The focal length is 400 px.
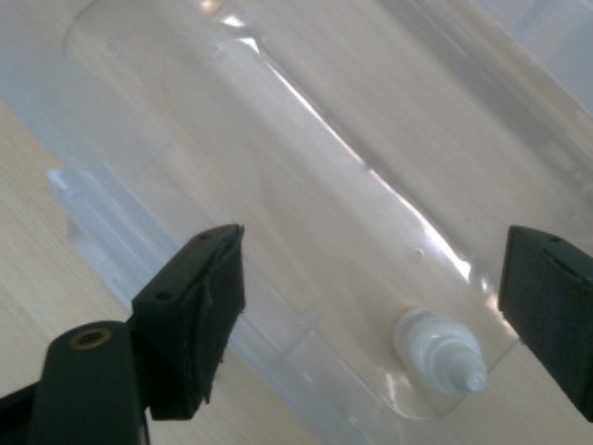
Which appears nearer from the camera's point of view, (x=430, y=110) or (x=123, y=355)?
(x=123, y=355)

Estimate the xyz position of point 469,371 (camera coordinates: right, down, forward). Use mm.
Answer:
(93, 80, 208)

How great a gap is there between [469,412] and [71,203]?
0.212 meters

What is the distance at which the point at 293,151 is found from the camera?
0.229 meters

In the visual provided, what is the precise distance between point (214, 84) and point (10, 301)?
0.165 metres

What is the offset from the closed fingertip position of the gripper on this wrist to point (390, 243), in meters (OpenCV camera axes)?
(0.033, 0.005, 0.110)

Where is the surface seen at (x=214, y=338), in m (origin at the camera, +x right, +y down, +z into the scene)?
(-0.016, 0.023, 0.083)

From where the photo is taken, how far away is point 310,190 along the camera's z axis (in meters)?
0.227

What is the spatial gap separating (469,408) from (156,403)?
0.637 feet

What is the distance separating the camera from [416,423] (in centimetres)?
21.2

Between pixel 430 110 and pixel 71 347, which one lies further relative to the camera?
pixel 430 110

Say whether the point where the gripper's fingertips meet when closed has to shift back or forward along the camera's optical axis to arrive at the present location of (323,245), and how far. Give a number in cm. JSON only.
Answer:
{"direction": "forward", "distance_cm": 11.3}

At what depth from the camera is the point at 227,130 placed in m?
0.234

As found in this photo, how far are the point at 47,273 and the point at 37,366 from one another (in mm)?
50

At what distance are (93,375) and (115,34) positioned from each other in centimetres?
23.8

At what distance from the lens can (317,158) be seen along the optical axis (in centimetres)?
22.8

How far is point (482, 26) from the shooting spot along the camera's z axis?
0.225 meters

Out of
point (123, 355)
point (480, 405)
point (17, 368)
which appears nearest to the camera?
point (123, 355)

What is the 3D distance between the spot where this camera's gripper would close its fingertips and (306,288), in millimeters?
116

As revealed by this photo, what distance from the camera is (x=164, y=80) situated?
239 mm

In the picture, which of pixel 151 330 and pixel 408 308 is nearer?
pixel 151 330

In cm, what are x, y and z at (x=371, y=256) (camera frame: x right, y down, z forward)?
(4.2, 1.9, 22.1)

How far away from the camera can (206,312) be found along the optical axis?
0.079 meters

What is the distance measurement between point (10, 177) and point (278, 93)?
0.159m

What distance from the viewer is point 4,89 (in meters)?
0.247

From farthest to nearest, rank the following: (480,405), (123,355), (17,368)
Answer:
(17,368) → (480,405) → (123,355)

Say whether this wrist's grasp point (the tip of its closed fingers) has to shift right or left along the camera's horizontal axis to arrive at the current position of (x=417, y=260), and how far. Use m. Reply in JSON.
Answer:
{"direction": "right", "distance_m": 0.048}
